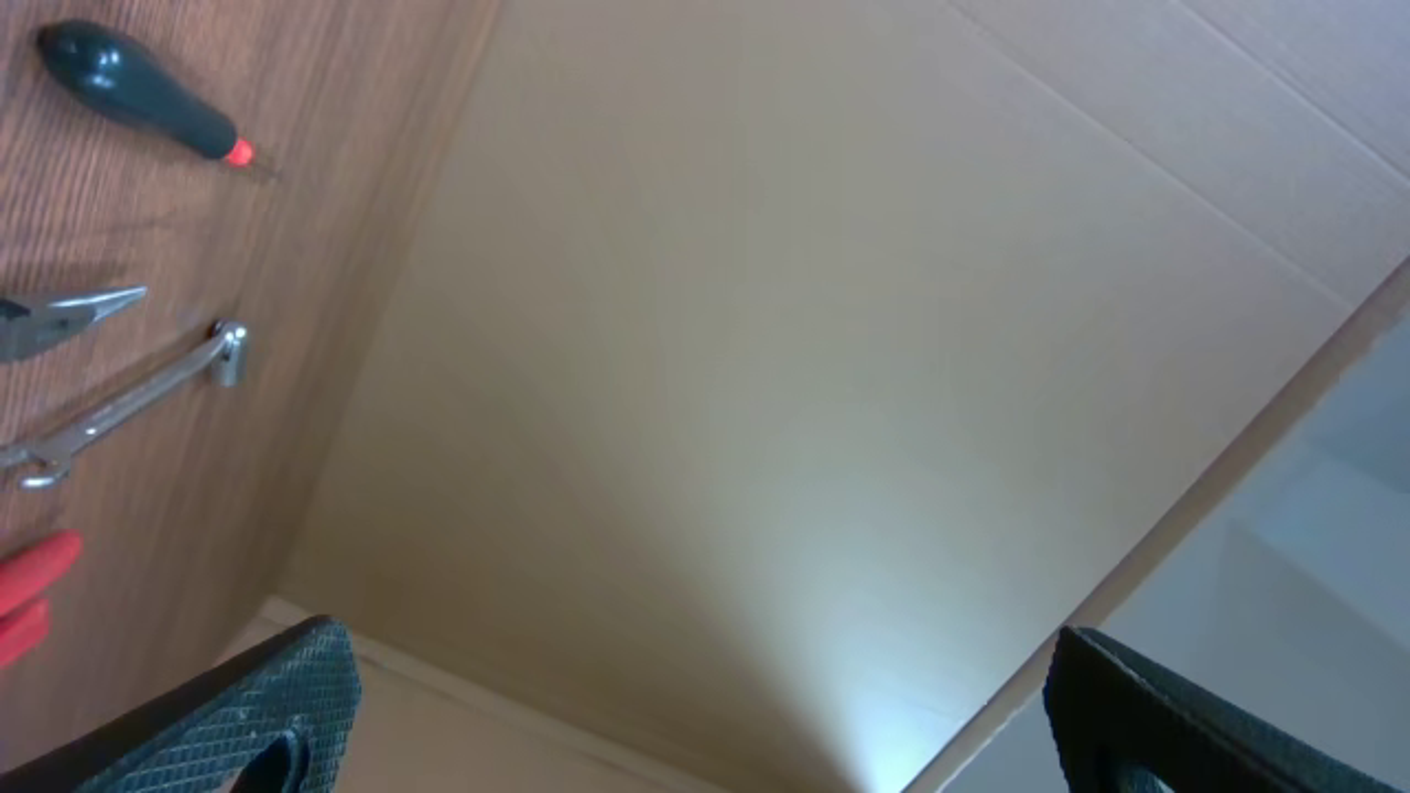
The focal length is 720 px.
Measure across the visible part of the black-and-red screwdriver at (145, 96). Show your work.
Real size ≈ 1.9 cm
Endpoints: (132, 124), (160, 67)
Size in the image = √((160 - 132)² + (124 - 67)²) = 64 px
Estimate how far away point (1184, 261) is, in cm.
57.9
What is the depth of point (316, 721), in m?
0.09
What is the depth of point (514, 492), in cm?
67.3
